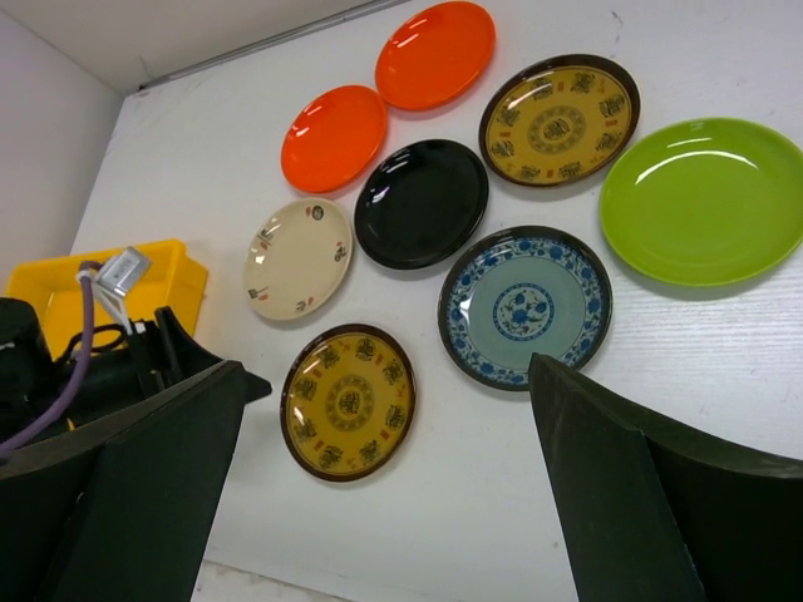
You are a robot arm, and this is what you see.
Operator: Estimate the distance between the fingertips and the lime green plate at (700, 203). (in centimeters) Reply in plain English.
Robot: Approximately 36.7 cm.
Operator: What is the Euclidean distance from the gripper fingertips to the dark gold-patterned plate at (561, 119)? (in centimeters) Reply in plain English.
Robot: 42.2 cm in a straight line.
